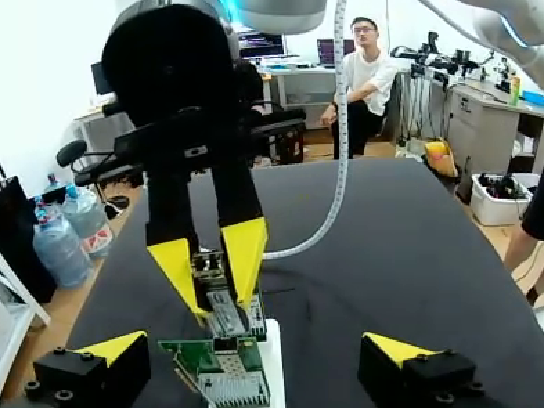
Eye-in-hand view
**Question:** Along the viewing direction, how far away is the spot at 432,144?
**Answer:** 155.0 centimeters

**Question:** How far into the scene is the spot at 350,314, counting from the camera?
**Answer:** 33.7 centimeters

**Question:** Give me the depth of the spot at 118,143.
**Answer:** 15.9 centimeters

**Question:** The spot at 18,278 — depth?
**Answer:** 111.1 centimeters

**Question:** What depth does the camera see the spot at 238,342 at?
**Answer:** 16.0 centimeters

**Question:** which one is more distant the spot at 21,126 or the spot at 418,10
**Answer:** the spot at 418,10

**Question:** What distance separates the spot at 21,126 from the spot at 432,144?
**Answer:** 278.6 centimeters

